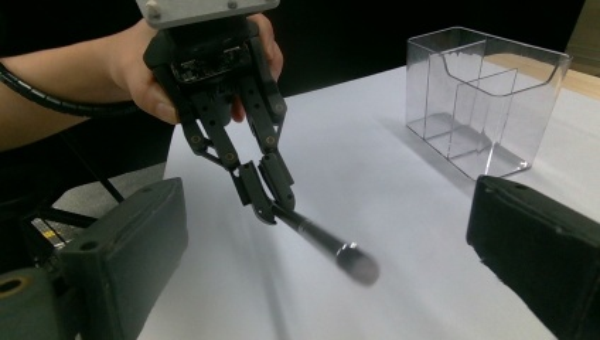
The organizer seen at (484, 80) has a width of 13.1 cm.
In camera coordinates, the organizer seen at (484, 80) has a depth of 27.3 cm.
